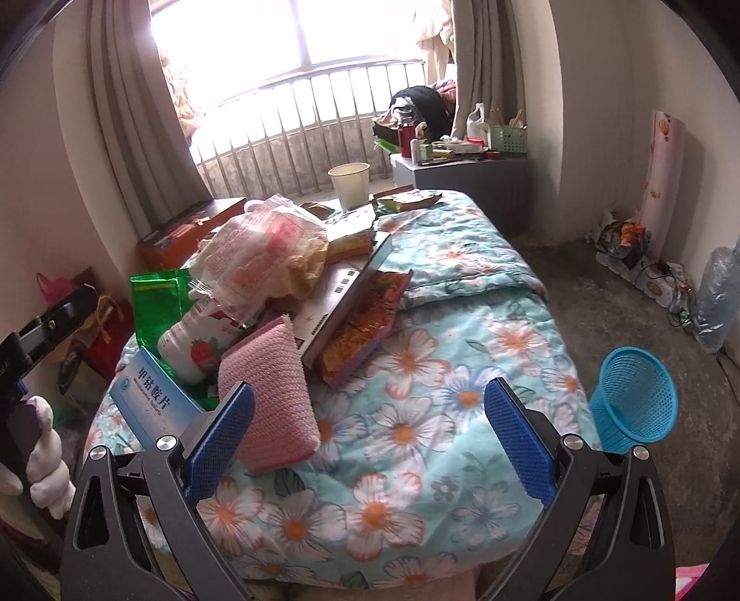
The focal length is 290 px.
I'd like to know the distance between the spot at column 575, row 213 and the floral bedspread at pixel column 416, row 416. Measure in cm.
143.4 centimeters
Estimate the distance from the camera to the spot at column 472, row 345. Measure in cm.
24.9 centimeters
Tell me the distance from the viewpoint to the floral bedspread at pixel column 416, row 416. Measure in cm.
21.0 centimeters
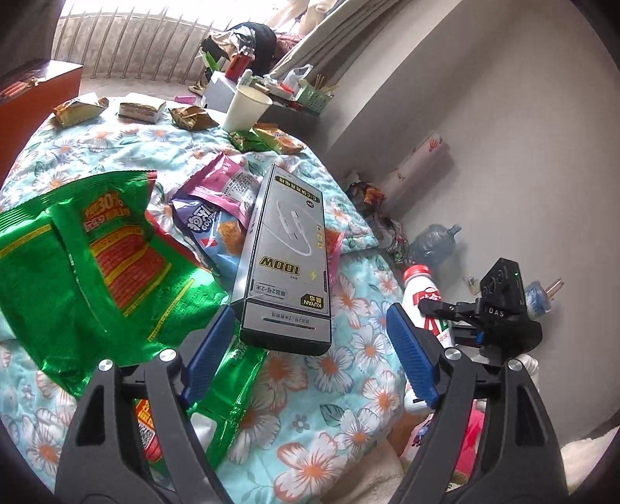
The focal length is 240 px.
I'd like to know the distance between the floral bedspread at pixel column 348, row 388 and the bottle at pixel column 424, row 299. Measure in cm.
12.9 centimeters
Estimate the distance from the camera to the floral bedspread at pixel column 348, row 388. Measure in cm.
21.9 centimeters
Tell me the distance from the viewpoint to the pink-purple snack bag at pixel column 223, row 182. Measure in cm.
25.5 centimeters
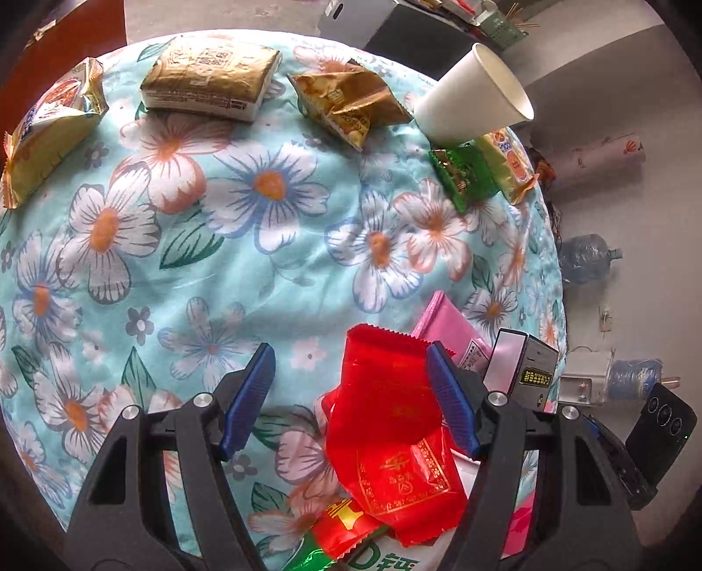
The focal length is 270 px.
I'd like to know the distance between the spot at column 351, row 102 and the spot at column 189, row 308. Measure in cm.
14.5 centimeters
Estimate the distance from the camera to the flowered quilt at pixel column 211, row 246. Measure in cm.
11.2 centimeters
Tell me the distance from the viewpoint to the pink packet at pixel column 452, row 330. Measure in cm.
14.5 centimeters
